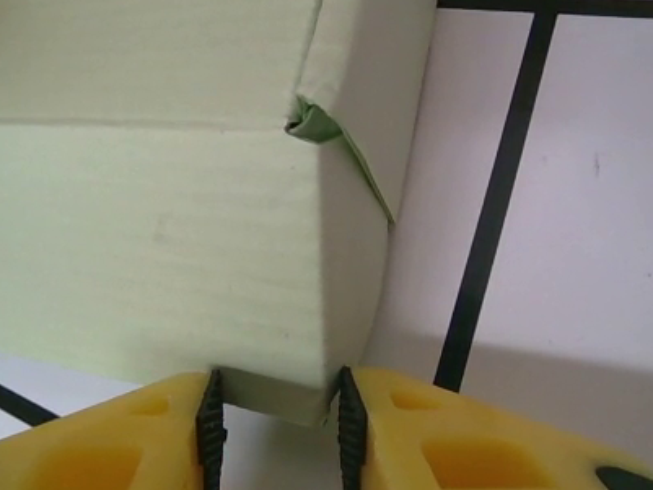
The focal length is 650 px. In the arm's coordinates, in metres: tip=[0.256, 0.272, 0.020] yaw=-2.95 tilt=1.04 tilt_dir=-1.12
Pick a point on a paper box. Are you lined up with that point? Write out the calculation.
Paper box: at (106, 15)
Spot straight below the gripper: (282, 405)
Offset right in the image ~ -0.017 m
Offset up in the image ~ 0.057 m
Image right, in the arm's axes = (cos(yaw), sin(yaw)) = (cos(-2.95), sin(-2.95)) = (-0.982, -0.190)
Image up, in the arm's axes = (-sin(yaw), cos(yaw)) = (0.190, -0.982)
Move = offset right * image right + offset up * image up = -0.017 * (-0.982, -0.190) + 0.057 * (0.190, -0.982) = (0.028, -0.053) m
Goal = tip + move = (0.256, 0.272) + (0.028, -0.053) = (0.284, 0.219) m
Distance to move = sqrt(0.028**2 + (-0.053)**2) = 0.060 m
Lined up (within 0.02 m)? 0.060 >= 0.02, so no
